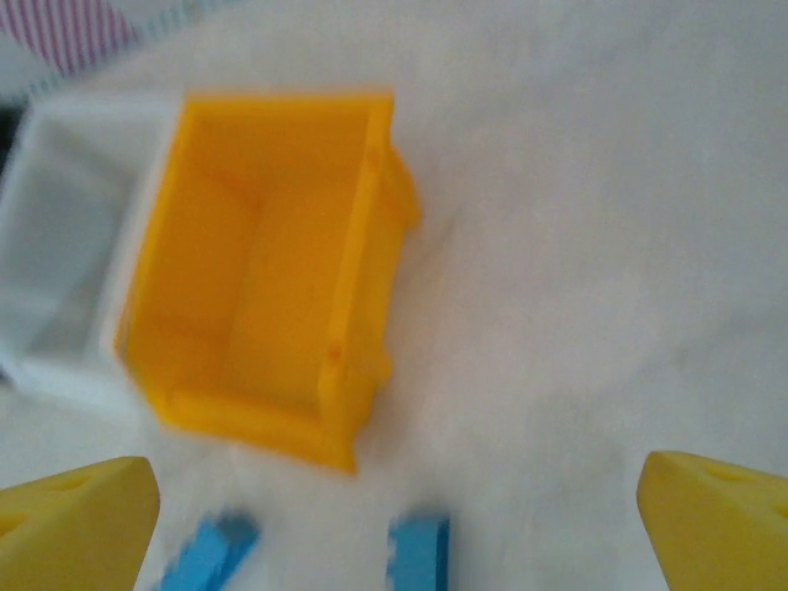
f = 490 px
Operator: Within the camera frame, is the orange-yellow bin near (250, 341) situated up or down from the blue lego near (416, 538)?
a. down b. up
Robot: b
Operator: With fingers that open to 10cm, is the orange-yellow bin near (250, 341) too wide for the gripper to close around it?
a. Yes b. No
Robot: a
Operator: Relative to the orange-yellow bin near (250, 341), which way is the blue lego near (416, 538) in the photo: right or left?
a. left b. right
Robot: b
